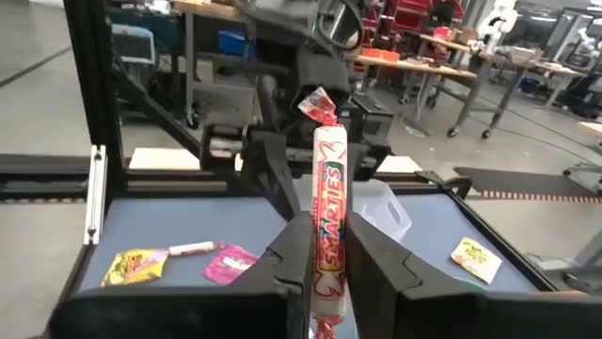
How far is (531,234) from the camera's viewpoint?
2.16m

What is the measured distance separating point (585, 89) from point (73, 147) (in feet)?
21.44

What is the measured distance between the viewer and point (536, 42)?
171.75 inches

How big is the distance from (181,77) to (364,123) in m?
1.55

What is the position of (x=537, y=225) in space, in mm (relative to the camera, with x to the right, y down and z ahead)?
(1755, 409, 2265)

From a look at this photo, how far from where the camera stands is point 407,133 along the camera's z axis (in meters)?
3.36

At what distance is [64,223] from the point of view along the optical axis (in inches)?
19.19

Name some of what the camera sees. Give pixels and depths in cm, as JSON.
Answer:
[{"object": "pink-white stick", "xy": [329, 189], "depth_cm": 10.3}]

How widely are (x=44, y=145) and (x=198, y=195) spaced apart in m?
2.09

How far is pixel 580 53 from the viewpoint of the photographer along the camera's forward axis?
4.41m

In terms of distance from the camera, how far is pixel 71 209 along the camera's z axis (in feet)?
1.68

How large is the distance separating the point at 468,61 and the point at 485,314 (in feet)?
13.08

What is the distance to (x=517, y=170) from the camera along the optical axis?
119.62 inches

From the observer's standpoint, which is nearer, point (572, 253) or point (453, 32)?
point (572, 253)

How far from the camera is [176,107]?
2.60m

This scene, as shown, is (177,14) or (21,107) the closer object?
(177,14)

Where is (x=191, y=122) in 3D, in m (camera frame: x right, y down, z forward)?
(-0.925, -0.396, 2.515)

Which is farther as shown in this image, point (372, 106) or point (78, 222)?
point (372, 106)
